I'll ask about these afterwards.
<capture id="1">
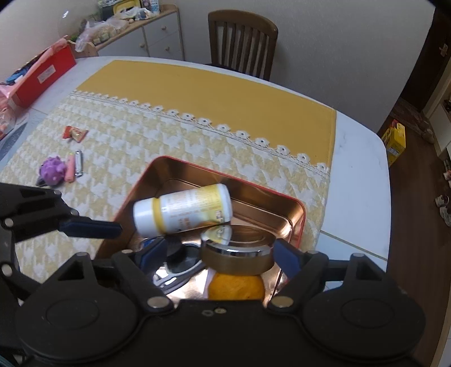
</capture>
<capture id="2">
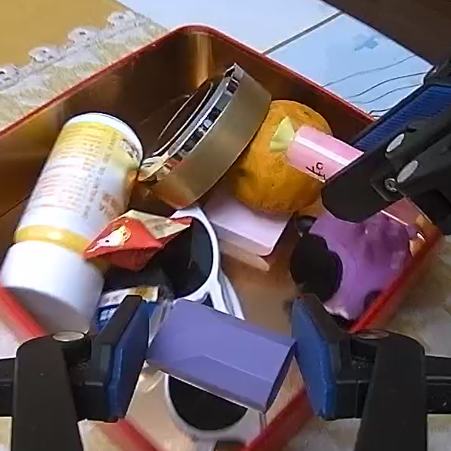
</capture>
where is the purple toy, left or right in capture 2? right
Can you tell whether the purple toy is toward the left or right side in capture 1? left
